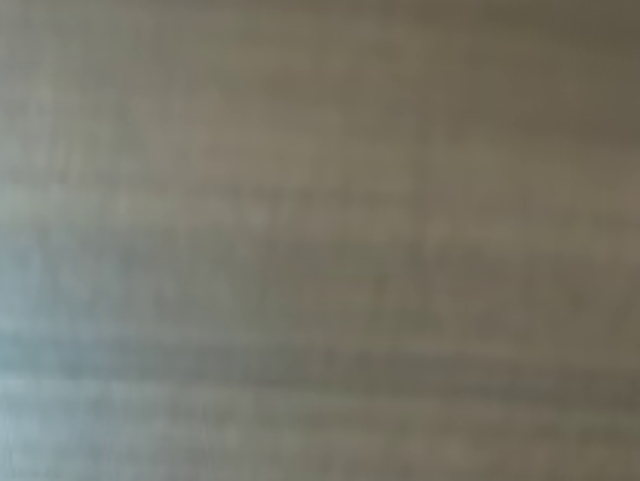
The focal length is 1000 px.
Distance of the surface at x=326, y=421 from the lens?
0.333m
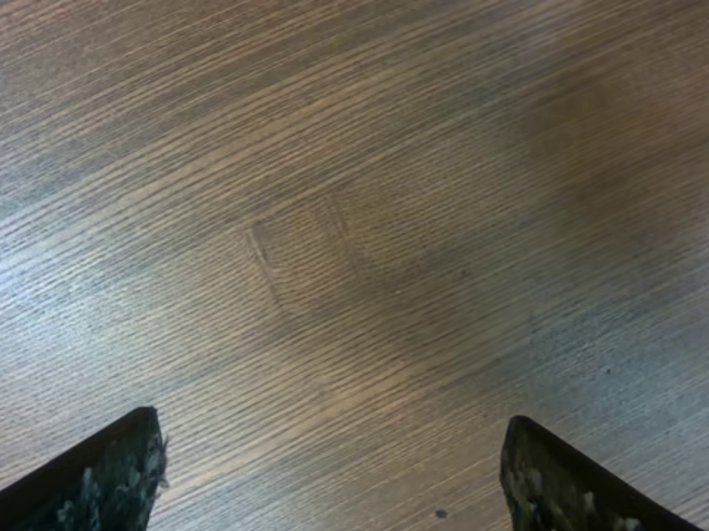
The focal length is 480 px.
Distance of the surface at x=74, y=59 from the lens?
0.178m
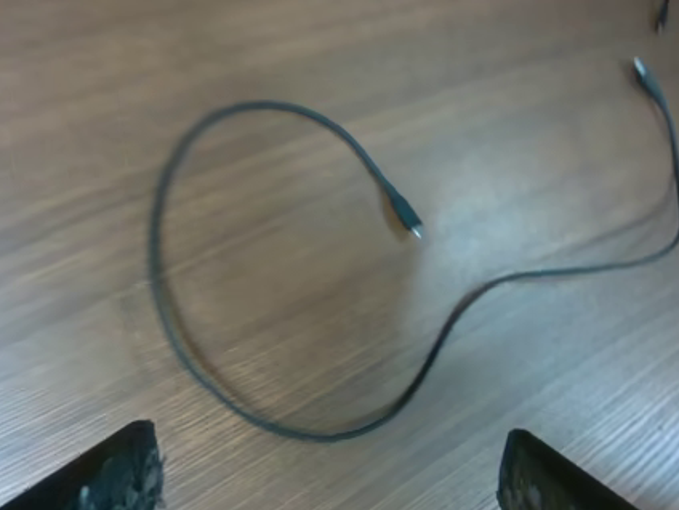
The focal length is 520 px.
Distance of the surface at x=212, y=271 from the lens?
0.308m
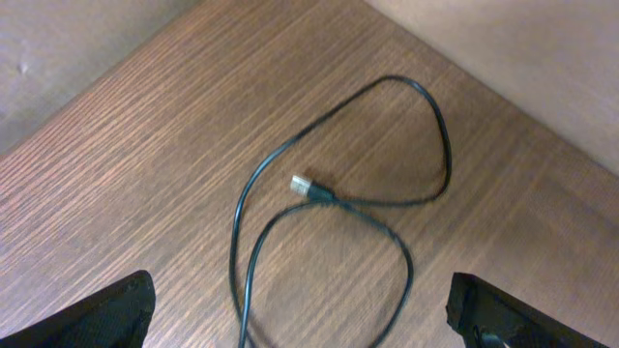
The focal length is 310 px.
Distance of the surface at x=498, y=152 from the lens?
0.221m
